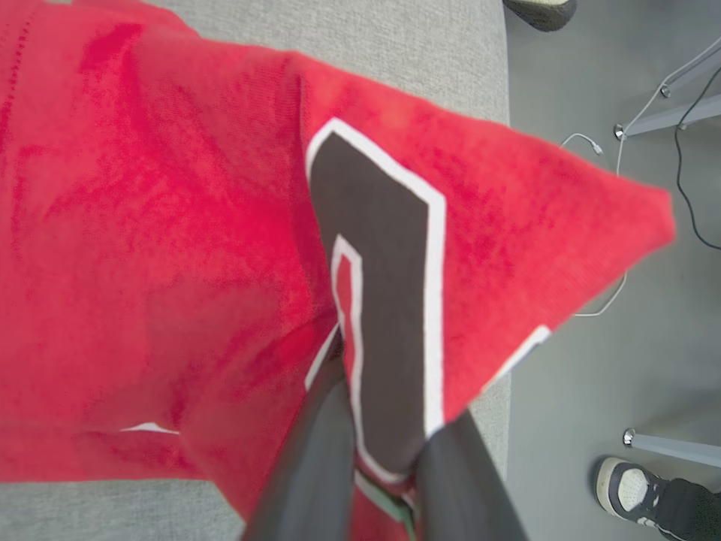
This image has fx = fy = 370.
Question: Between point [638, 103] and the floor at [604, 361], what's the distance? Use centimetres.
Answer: 68.0

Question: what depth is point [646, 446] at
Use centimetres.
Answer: 83.9

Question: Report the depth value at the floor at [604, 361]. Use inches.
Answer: 32.6

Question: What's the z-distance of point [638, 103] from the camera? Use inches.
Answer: 36.7

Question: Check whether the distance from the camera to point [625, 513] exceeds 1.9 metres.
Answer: no

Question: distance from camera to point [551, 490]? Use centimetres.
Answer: 78.1

